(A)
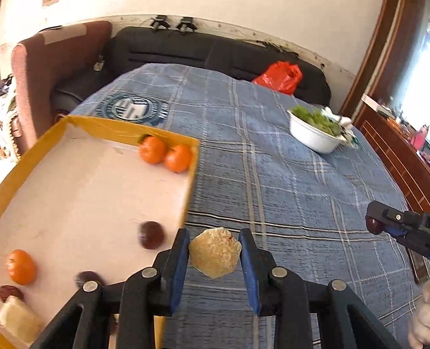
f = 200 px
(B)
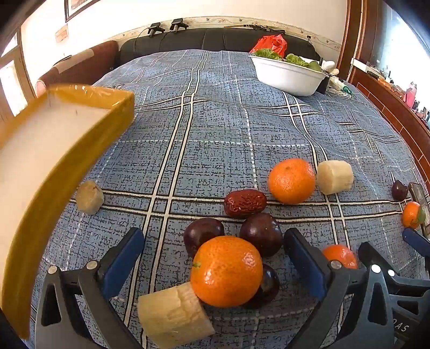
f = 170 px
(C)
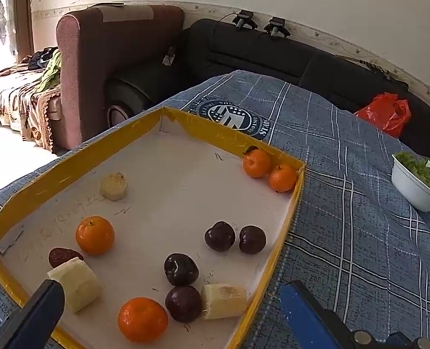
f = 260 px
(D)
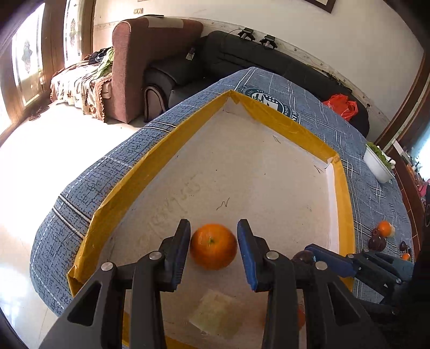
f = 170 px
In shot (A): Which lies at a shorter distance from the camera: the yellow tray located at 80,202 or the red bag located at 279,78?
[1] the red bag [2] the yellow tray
[2]
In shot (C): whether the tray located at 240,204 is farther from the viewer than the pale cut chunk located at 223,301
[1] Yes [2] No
[1]
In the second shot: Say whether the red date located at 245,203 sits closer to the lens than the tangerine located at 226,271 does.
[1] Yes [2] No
[2]
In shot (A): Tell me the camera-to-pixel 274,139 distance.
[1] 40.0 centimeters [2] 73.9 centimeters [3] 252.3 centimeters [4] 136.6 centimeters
[1]
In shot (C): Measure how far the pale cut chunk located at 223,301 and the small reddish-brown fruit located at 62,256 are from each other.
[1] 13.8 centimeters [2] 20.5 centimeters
[1]
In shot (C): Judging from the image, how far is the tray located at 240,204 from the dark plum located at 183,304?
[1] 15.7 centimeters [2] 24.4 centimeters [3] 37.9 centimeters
[1]
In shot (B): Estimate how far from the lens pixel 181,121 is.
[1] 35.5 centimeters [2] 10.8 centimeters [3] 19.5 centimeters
[3]
